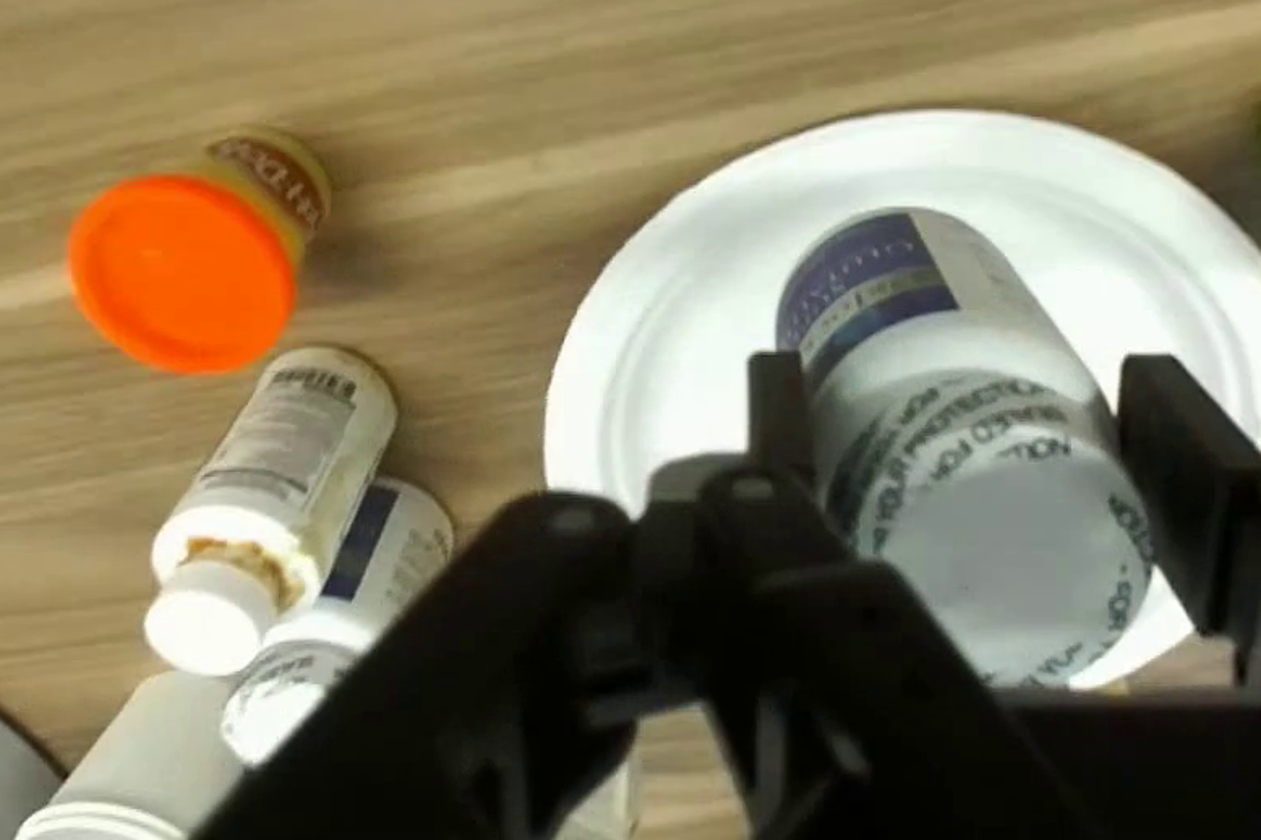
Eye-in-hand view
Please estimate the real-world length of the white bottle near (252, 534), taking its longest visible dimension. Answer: 0.097 metres.
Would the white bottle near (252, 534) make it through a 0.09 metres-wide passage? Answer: Yes.
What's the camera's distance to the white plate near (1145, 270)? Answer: 0.325 metres.
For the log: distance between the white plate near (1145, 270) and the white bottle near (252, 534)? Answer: 0.240 metres.
